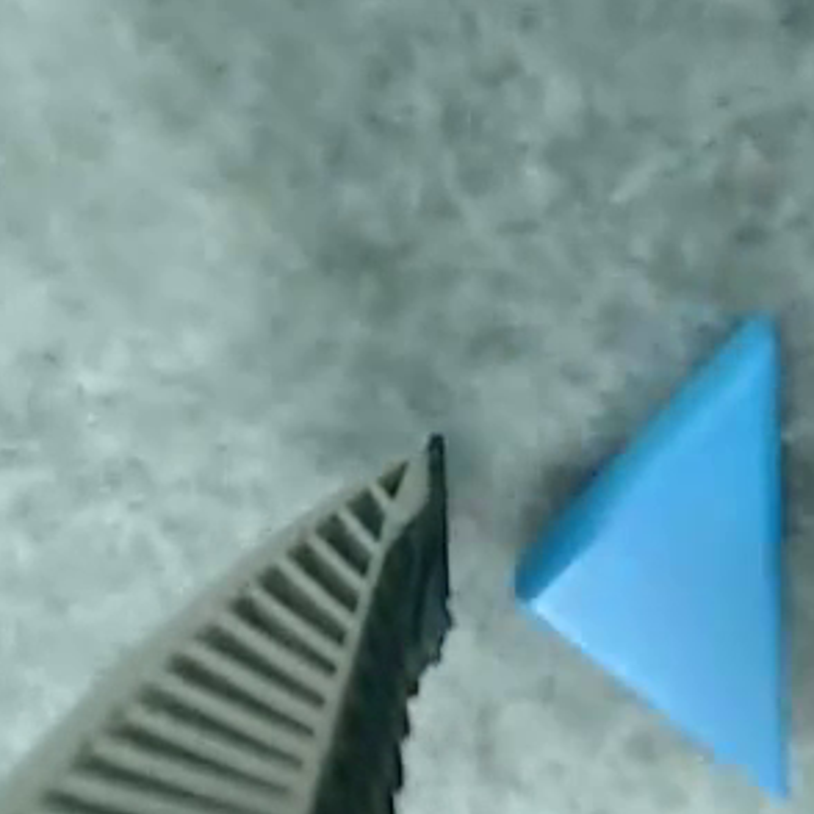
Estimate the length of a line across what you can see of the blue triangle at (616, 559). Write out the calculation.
Physical size ≈ 2.5 cm
Edges: (518, 561), (781, 556)
Apparent size = √((781 - 518)² + (561 - 556)²) = 263 px
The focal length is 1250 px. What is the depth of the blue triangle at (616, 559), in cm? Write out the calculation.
Distance from the camera = focal length × physical size / apparent size = 1250 × 2.5 / 263 = 11.9 cm
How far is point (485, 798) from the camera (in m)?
0.135
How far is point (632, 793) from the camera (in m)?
0.136
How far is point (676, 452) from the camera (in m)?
0.111
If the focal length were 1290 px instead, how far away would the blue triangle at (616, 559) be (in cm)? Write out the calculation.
Distance from the camera = focal length × physical size / apparent size = 1290 × 2.5 / 263 = 12.3 cm
